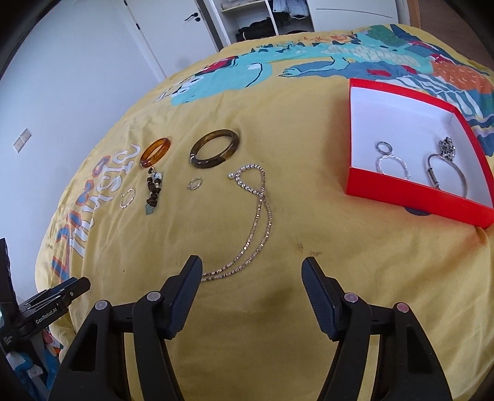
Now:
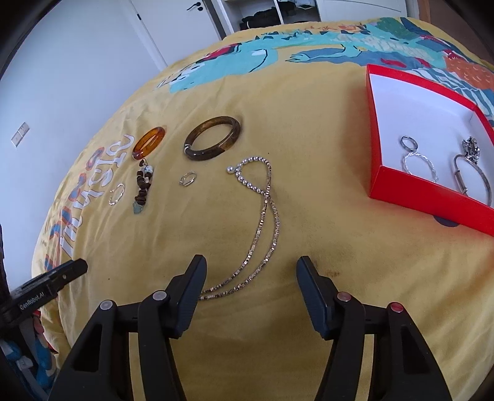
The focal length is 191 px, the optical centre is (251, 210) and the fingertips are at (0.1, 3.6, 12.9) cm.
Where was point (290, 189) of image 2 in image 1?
[280, 189]
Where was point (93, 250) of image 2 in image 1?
[106, 248]
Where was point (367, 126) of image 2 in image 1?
[347, 134]
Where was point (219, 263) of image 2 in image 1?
[223, 250]
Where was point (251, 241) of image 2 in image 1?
[249, 231]
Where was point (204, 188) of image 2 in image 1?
[209, 190]
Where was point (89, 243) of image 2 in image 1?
[101, 242]
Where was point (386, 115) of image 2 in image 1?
[362, 124]
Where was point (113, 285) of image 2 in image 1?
[127, 275]
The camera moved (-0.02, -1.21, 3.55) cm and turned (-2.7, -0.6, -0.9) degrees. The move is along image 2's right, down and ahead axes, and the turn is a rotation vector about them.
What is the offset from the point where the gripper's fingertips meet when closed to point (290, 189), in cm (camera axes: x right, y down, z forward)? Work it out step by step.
Same point in image 1: (280, 189)
Lens distortion: small
Without the rotation = (280, 189) rotated by (2.7, 0.6, 0.9) degrees = (283, 180)
Disparity in y = 180 - 189 = -9 px, too small to triangulate
Depth ≈ 15.2 cm
Right of the camera = (x - centre x) * depth / focal length = (290 - 251) * 15.2 / 191 = 3.1 cm
Down from the camera = (y - centre y) * depth / focal length = (189 - 210) * 15.2 / 191 = -1.7 cm
Offset = (right, down, depth) - fingertips = (3.1, -1.7, 15.2) - (0.1, 3.6, 12.9) = (3.0, -5.3, 2.3) cm
Between the fingers? no
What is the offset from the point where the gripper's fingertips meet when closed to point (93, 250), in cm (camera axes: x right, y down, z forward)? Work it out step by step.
Same point in image 1: (106, 248)
Lens distortion: too large to triangulate
Depth ≈ 18.5 cm
Right of the camera ≈ -21.0 cm
Down from the camera ≈ 5.4 cm
Offset = (right, down, depth) - fingertips = (-21.0, 5.4, 18.5) - (0.1, 3.6, 12.9) = (-21.1, 1.8, 5.6) cm
Between the fingers? no
